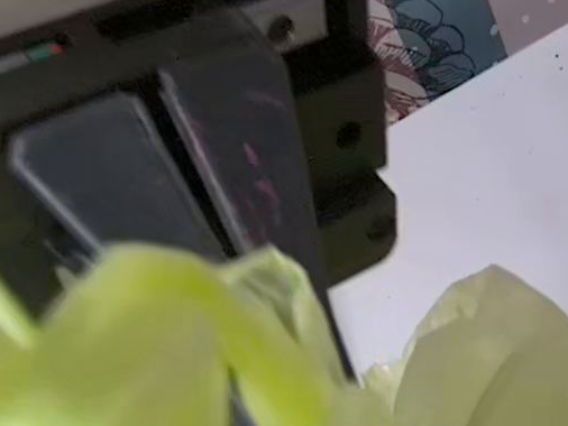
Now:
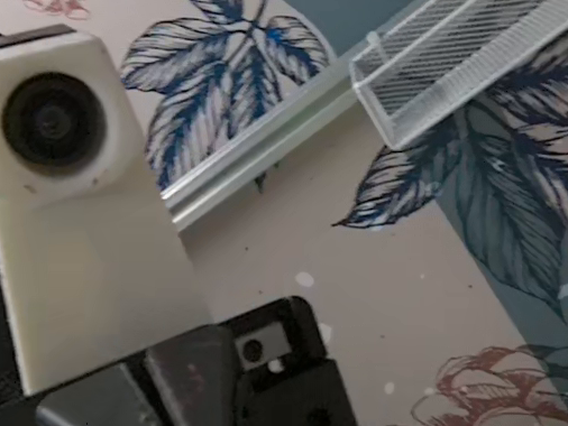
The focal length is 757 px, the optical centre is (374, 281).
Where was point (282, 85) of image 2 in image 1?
out of view
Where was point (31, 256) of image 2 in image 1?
moved
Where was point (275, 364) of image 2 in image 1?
moved
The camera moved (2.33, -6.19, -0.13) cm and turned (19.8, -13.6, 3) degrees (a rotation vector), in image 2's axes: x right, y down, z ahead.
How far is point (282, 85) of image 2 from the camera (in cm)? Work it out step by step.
Match in image 1: out of view, so can't triangulate
Depth ≈ 61.3 cm
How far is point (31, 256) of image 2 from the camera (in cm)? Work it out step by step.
Match in image 1: it moved, so can't triangulate
Depth ≈ 18.1 cm
